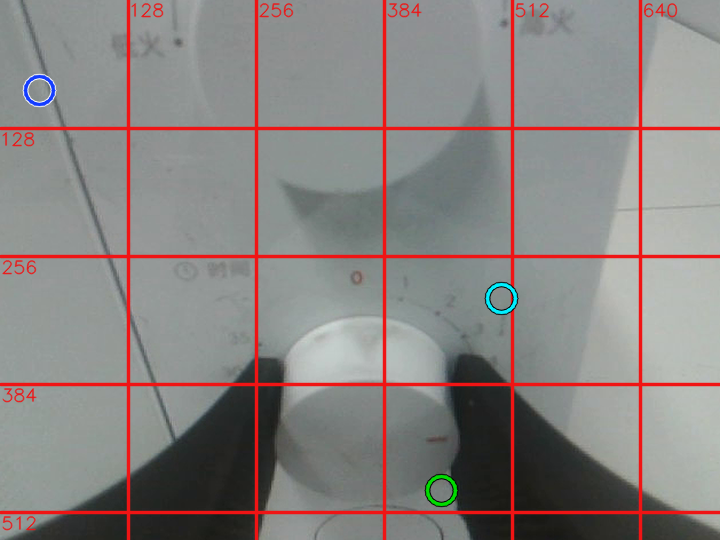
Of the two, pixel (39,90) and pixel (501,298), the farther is pixel (501,298).
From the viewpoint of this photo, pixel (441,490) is 148 mm away.
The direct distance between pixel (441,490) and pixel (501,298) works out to 61 mm.
